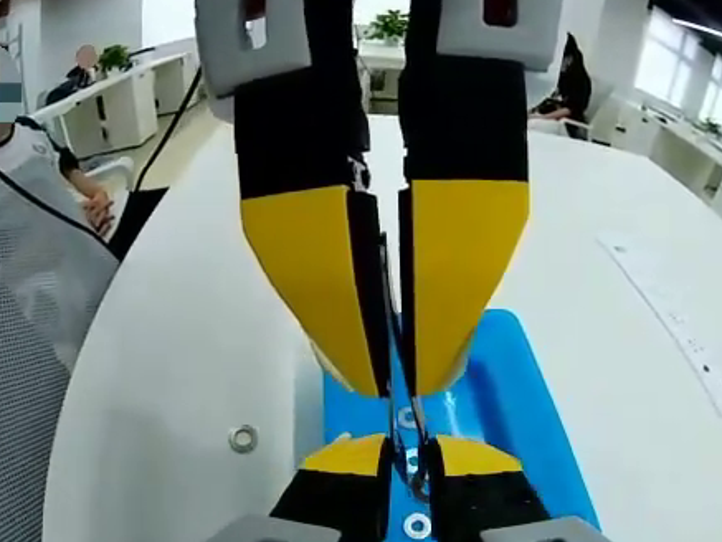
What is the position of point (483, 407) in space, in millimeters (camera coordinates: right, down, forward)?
(79, 91, 209)

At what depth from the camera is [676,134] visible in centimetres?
170.4

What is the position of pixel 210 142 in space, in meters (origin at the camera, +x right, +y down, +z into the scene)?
(-0.287, -0.236, 0.580)

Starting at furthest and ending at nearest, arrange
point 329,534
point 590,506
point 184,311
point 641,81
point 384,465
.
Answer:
point 641,81
point 184,311
point 590,506
point 384,465
point 329,534

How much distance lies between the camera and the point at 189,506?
15.4 cm

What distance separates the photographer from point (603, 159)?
25.85 inches

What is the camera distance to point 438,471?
0.079m

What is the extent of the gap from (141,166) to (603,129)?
4.562 metres

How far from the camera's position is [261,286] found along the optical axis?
0.299 m

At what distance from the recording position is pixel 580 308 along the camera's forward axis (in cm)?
28.4

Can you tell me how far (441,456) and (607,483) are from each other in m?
0.181

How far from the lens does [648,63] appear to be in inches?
109.26

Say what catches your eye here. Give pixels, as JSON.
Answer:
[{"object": "thin metal tweezers", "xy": [387, 311]}]

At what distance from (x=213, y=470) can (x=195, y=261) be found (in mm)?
208

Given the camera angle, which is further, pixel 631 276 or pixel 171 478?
pixel 631 276

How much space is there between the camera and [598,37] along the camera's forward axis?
265.0 cm

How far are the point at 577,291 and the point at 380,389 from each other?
12.21 inches

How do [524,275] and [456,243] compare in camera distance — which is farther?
[524,275]
